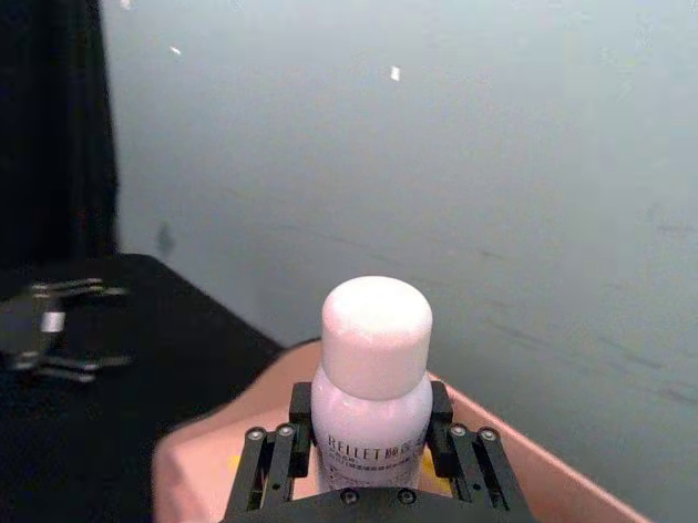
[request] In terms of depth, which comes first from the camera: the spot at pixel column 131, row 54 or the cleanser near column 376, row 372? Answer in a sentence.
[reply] From the camera's viewpoint, the closer of the spot at pixel column 131, row 54 and the cleanser near column 376, row 372 is the cleanser near column 376, row 372.
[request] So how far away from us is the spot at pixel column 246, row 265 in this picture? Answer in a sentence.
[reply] Measured from the camera, the spot at pixel column 246, row 265 is 649 mm away.
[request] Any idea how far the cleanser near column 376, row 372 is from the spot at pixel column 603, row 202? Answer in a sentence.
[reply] The cleanser near column 376, row 372 and the spot at pixel column 603, row 202 sit about 270 mm from each other.
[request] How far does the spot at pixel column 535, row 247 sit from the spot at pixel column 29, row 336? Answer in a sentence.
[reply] distance from the spot at pixel column 29, row 336 to the spot at pixel column 535, row 247 is roughly 402 mm
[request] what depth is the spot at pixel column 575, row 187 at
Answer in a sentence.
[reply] Relative to the camera, the spot at pixel column 575, row 187 sits at a depth of 324 mm.
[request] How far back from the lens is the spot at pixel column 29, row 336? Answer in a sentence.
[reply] The range from the camera to the spot at pixel column 29, row 336 is 330 mm.
